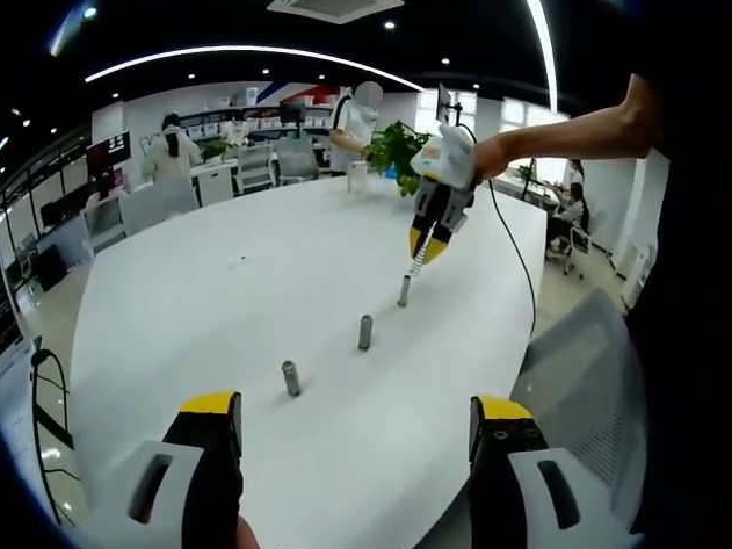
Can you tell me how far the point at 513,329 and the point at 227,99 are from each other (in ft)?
20.424

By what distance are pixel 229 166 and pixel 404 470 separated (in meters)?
3.113

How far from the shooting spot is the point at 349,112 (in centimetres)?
133.1

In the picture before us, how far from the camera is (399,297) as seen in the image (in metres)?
0.415

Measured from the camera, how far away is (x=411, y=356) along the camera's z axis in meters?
0.326

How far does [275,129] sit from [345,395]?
6228 millimetres

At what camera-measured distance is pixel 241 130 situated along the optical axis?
331.4 cm

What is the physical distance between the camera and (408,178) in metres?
0.807

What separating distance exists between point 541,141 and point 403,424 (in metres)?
0.428

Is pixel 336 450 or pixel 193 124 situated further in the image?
pixel 193 124

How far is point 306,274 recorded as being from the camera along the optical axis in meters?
0.484

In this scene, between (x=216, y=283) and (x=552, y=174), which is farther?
(x=552, y=174)

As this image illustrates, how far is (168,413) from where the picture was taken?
196 millimetres

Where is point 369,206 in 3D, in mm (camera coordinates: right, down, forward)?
(14, -261, 909)

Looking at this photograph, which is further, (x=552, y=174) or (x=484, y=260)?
(x=552, y=174)

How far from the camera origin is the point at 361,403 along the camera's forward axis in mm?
261

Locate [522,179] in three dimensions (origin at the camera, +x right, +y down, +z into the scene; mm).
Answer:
(2587, -1602, 3241)

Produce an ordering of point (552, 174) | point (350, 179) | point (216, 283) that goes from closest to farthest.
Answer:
point (216, 283) < point (350, 179) < point (552, 174)

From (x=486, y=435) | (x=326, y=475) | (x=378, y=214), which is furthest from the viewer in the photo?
(x=378, y=214)

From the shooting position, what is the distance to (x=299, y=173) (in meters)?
2.114

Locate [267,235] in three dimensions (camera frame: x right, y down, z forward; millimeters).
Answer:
(-274, -112, 641)

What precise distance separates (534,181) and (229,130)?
462.6 centimetres

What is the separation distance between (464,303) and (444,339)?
114mm
